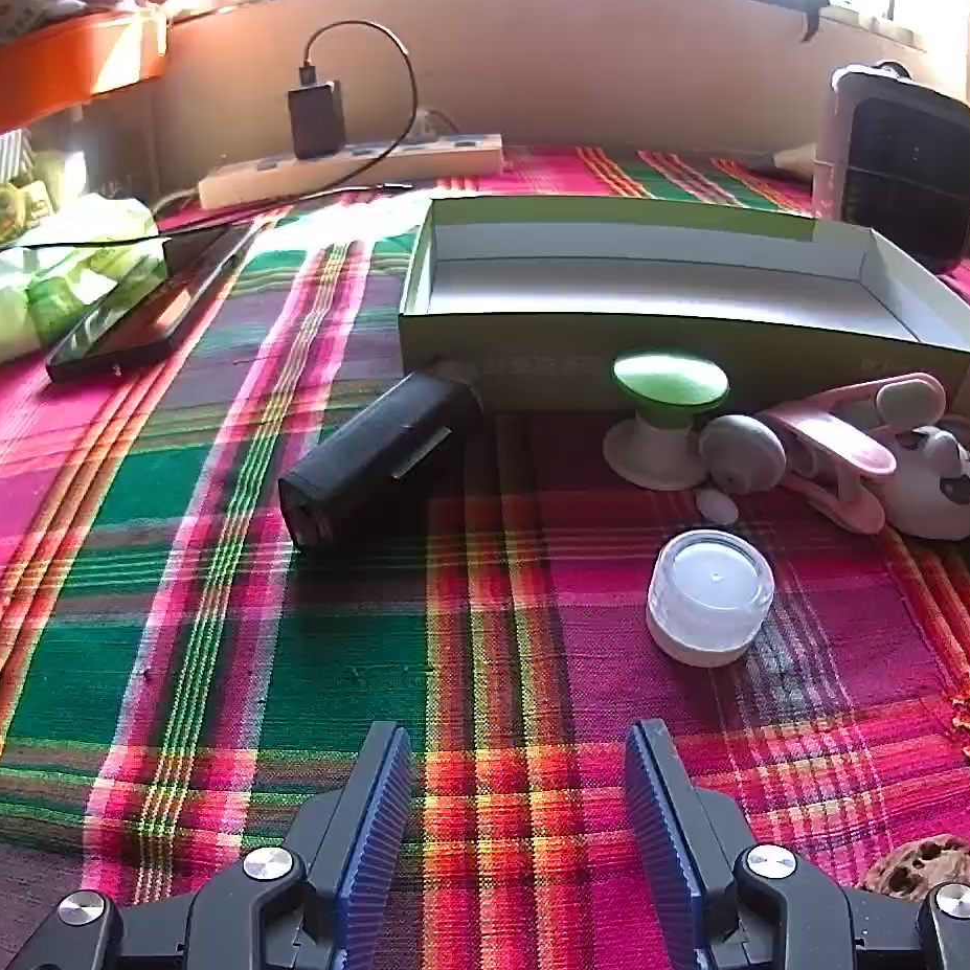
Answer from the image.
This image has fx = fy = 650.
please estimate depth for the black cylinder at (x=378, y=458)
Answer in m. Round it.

Close to 0.15 metres.

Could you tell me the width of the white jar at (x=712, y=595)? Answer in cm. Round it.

Something like 3 centimetres.

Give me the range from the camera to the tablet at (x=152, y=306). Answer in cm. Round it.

27 centimetres or so.

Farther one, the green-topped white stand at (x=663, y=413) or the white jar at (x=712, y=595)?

My answer is the green-topped white stand.

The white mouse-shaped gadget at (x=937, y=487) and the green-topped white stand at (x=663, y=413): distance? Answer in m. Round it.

Close to 0.09 metres.

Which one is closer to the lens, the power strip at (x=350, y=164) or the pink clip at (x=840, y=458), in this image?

The pink clip, I think.

